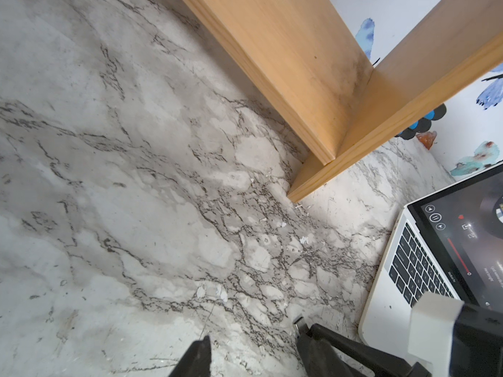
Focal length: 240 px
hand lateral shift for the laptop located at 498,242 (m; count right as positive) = 0.34
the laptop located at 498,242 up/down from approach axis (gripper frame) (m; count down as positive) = 0.10
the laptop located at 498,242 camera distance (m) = 0.34
